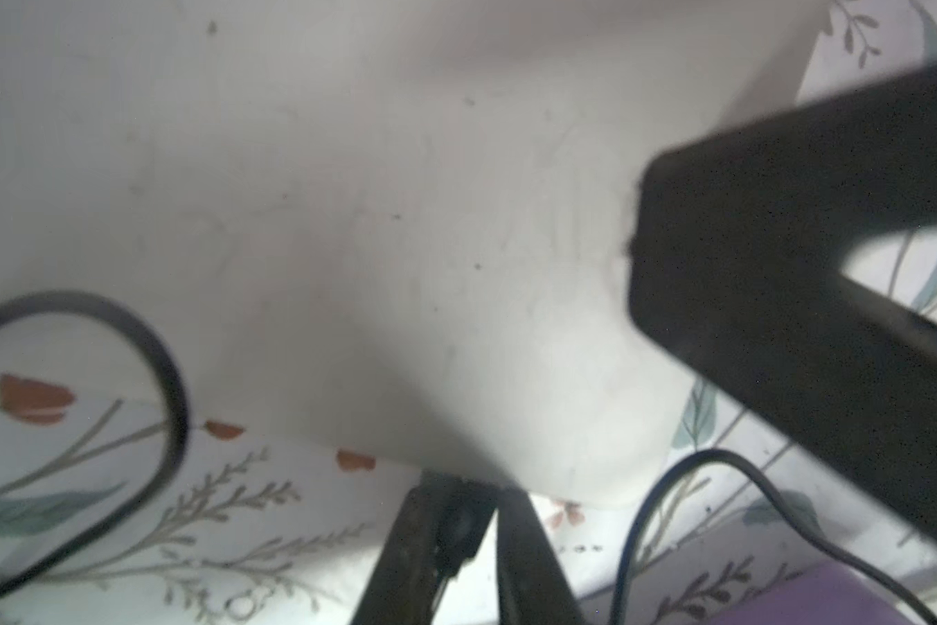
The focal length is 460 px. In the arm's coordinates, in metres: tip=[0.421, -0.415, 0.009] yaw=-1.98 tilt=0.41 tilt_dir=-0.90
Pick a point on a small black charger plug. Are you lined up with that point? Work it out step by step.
Small black charger plug: at (456, 523)
Spot straight below the gripper: (478, 510)
Gap right in the image ≈ -0.006 m
Gap up in the image ≈ 0.003 m
Image right, in the arm's axes = (cos(yaw), sin(yaw)) = (cos(-1.98), sin(-1.98)) = (-0.398, -0.917)
Image up, in the arm's axes = (-sin(yaw), cos(yaw)) = (0.917, -0.398)
Move = gap right · image right + gap up · image up = -0.006 · (-0.398, -0.917) + 0.003 · (0.917, -0.398) = (0.005, 0.004) m
Target = tip + move = (0.421, -0.415) + (0.005, 0.004) = (0.426, -0.411) m
Length of the move = √(0.005² + 0.004²) = 0.006 m
Lined up (within 0.02 m)? 0.006 < 0.02, so yes
